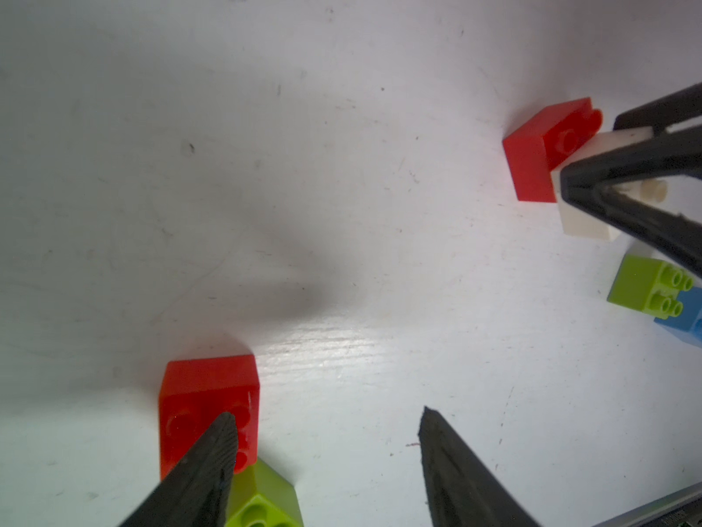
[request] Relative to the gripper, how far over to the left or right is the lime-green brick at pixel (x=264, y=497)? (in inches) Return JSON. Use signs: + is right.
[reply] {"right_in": -1.0}
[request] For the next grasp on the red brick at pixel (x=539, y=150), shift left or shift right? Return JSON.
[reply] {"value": "right"}
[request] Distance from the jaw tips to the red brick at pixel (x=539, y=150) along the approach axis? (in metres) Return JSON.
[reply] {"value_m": 0.068}
